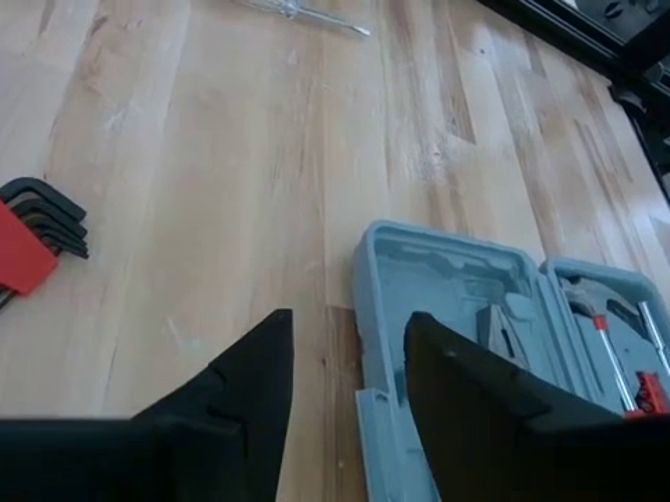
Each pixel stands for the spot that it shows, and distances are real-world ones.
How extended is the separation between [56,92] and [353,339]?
0.174 meters

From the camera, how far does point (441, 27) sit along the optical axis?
41.3cm

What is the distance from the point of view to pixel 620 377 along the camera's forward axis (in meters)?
0.272

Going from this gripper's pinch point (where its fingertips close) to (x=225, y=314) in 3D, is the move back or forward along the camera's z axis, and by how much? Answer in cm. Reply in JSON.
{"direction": "forward", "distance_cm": 7.7}

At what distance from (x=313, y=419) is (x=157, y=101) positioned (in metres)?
0.167

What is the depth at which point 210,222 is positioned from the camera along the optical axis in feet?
0.666

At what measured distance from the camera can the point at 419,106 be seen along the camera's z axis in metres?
0.334

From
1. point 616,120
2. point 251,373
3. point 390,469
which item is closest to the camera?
point 251,373

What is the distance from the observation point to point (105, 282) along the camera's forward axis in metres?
0.168

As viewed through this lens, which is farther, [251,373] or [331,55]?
[331,55]

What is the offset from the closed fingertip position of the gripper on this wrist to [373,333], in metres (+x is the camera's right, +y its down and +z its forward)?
(0.012, 0.016, 0.086)

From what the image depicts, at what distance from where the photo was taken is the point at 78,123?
19.1cm

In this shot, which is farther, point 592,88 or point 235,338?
point 592,88

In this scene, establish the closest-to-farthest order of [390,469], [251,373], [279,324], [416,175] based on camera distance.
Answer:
[251,373] → [279,324] → [390,469] → [416,175]

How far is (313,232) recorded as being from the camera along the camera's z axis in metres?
0.231

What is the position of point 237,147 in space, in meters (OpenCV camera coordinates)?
(-0.050, -0.053, 0.231)

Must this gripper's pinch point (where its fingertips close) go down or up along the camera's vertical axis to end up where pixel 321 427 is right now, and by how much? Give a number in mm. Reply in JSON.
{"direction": "down", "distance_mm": 53}

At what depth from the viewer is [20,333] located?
146 millimetres

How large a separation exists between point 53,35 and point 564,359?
0.303 m

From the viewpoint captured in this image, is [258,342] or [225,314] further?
[225,314]

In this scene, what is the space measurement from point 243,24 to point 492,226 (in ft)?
0.681

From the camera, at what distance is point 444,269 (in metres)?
0.250

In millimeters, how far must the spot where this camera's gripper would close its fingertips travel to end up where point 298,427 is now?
90

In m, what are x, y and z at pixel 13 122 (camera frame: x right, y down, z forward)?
(-0.131, -0.053, 0.177)

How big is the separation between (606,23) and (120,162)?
625 mm

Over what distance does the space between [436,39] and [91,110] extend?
0.305 meters

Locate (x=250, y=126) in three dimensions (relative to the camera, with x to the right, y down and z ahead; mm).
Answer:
(-46, -67, 242)
